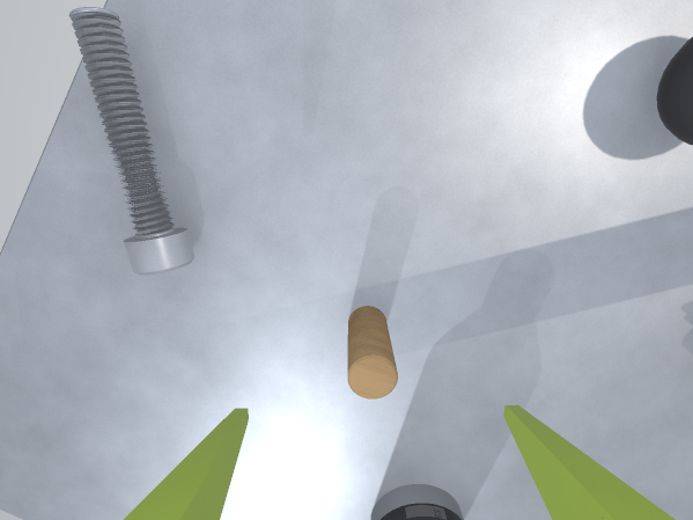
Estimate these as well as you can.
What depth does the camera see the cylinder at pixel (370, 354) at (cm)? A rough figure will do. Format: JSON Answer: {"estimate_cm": 17}
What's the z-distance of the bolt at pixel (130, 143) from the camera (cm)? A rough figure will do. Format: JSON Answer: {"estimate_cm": 18}
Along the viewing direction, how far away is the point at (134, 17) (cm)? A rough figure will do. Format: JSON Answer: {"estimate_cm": 18}
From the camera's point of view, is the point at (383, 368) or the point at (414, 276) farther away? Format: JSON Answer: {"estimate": "point at (414, 276)"}
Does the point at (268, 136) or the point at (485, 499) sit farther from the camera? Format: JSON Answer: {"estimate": "point at (485, 499)"}
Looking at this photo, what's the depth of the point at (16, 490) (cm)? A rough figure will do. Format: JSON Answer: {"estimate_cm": 27}
